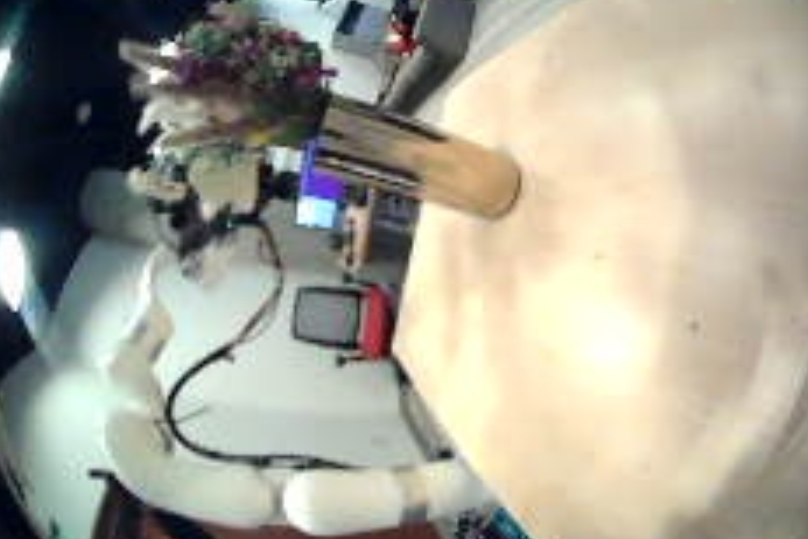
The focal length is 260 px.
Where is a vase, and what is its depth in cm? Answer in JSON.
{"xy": [372, 145], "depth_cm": 28.1}
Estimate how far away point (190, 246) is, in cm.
28.9
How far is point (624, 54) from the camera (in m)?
0.214
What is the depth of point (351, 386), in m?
2.018
